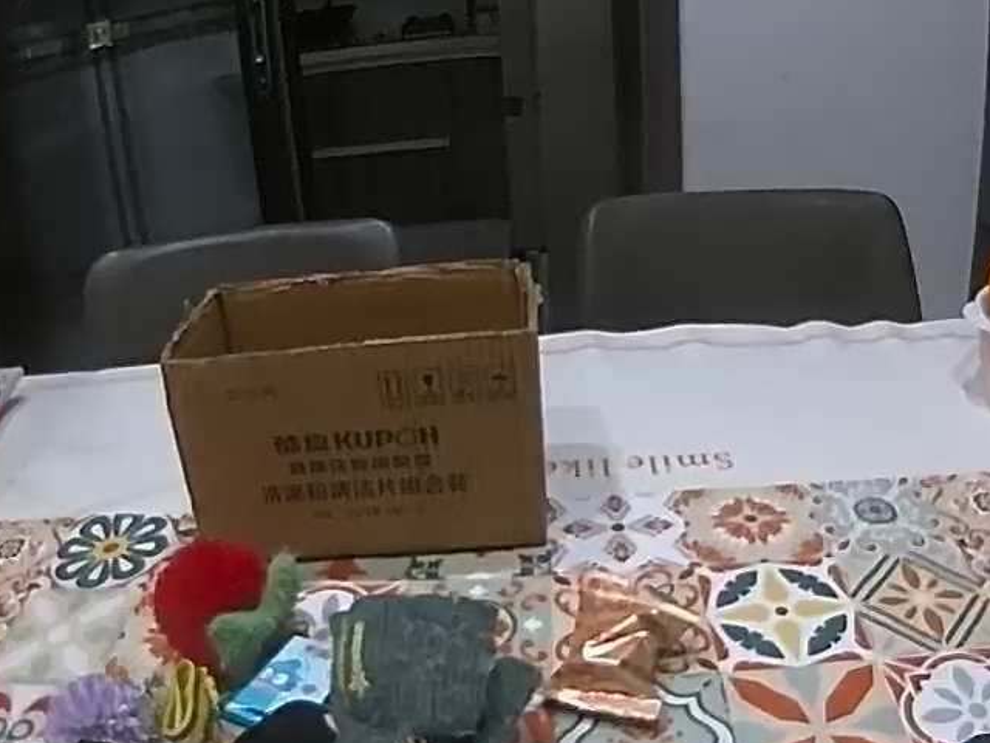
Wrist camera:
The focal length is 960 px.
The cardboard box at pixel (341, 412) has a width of 22.7 centimeters.
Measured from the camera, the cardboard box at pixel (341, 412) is 55.9 centimeters away.
